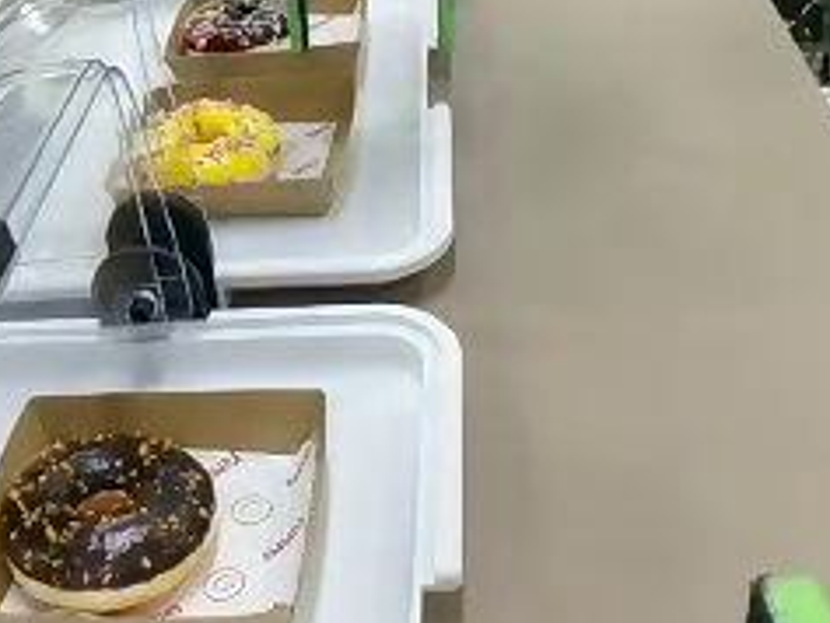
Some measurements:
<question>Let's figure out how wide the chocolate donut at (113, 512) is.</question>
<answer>about 8.9 cm</answer>
